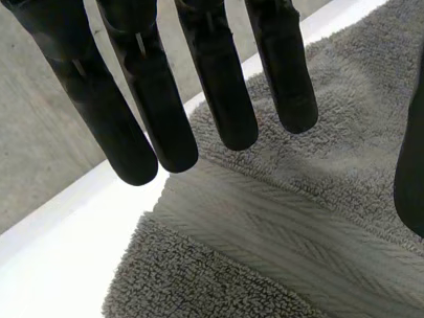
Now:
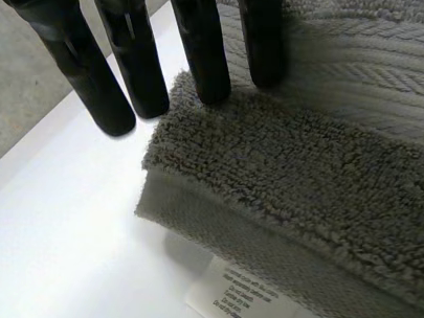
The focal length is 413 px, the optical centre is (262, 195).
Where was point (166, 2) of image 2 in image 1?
hidden
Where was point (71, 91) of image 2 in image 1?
[79, 178]
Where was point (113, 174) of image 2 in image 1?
[91, 284]
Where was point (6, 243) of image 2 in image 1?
out of view
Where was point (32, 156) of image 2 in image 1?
[29, 241]
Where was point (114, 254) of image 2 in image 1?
out of view
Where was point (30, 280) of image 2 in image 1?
out of view
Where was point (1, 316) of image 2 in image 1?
out of view
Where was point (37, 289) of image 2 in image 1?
out of view
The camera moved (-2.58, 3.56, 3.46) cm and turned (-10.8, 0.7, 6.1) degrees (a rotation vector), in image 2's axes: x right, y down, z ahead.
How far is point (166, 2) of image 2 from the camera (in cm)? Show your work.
In image 1: hidden, so can't triangulate
Depth by eye ≈ 64.1 cm
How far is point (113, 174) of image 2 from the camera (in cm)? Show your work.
In image 1: (91, 284)
Lens distortion: small
With the camera's turn undone = (91, 284) rotated by (10.8, -0.7, -6.1) degrees = (96, 223)
Disparity in y = 223 - 174 = 49 px
Pixels from centre = 223 - 195 = 28 px
Depth = (focal length * move down - pixels from centre * move ahead) / disparity = (413 * 3.56 - 28 * 3.46) / 49 = (1470.28 - 96.88) / 49 = 1373.4 / 49 = 28.0 cm
